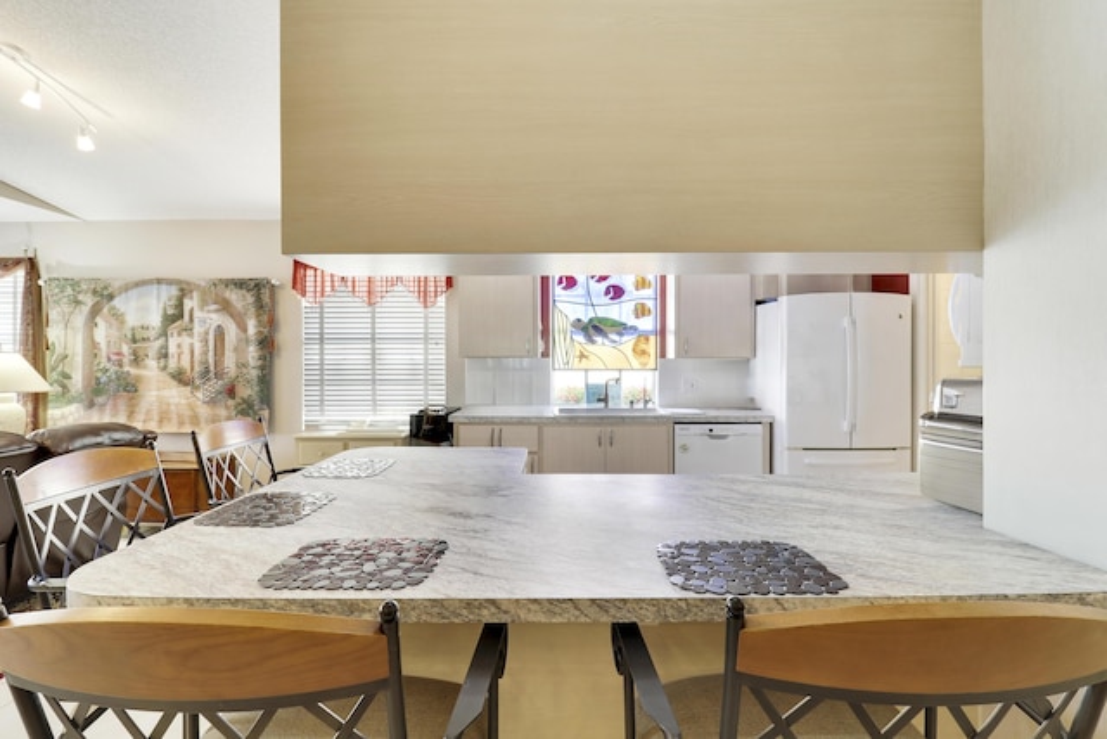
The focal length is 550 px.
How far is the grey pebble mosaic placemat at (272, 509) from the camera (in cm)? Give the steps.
Opposite edges: (194, 523), (334, 497)
Real size: about 36.7 cm
Size in pixels = sqrt((334 - 194)^2 + (523 - 497)^2) = 142 px
Depth = focal length * real size / size in pixels = 550 * 36.7 / 142 = 142.1 cm
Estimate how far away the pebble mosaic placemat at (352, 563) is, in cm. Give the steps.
Opposite edges: (274, 565), (438, 563)
Real size: about 30.2 cm
Size in pixels = sqrt((438 - 274)^2 + (565 - 563)^2) = 164 px
Depth = focal length * real size / size in pixels = 550 * 30.2 / 164 = 101.3 cm
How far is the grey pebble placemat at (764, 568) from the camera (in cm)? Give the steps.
Opposite edges: (666, 576), (840, 576)
Real size: about 31.1 cm
Size in pixels = 840 - 666 = 174 px
Depth = focal length * real size / size in pixels = 550 * 31.1 / 174 = 98.3 cm
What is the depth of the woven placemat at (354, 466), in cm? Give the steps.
Opposite edges: (302, 471), (391, 466)
Real size: about 32.1 cm
Size in pixels = sqrt((391 - 302)^2 + (471 - 466)^2) = 89 px
Depth = focal length * real size / size in pixels = 550 * 32.1 / 89 = 198.4 cm
